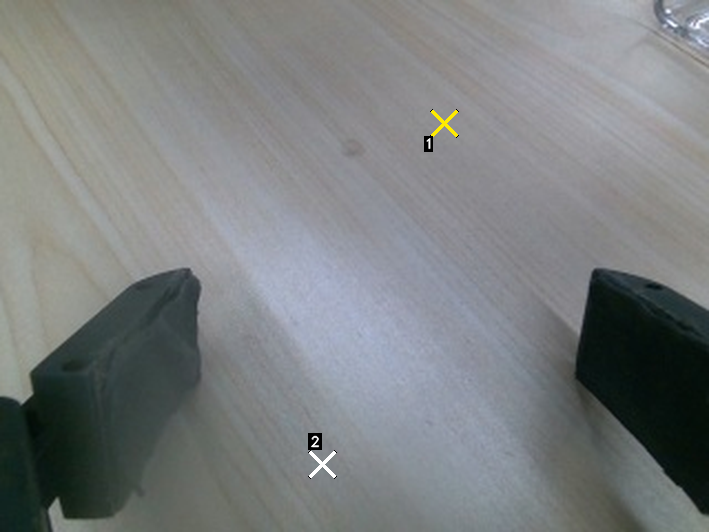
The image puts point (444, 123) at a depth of fourteen centimetres.
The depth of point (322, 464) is nine centimetres.
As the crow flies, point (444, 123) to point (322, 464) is nine centimetres.
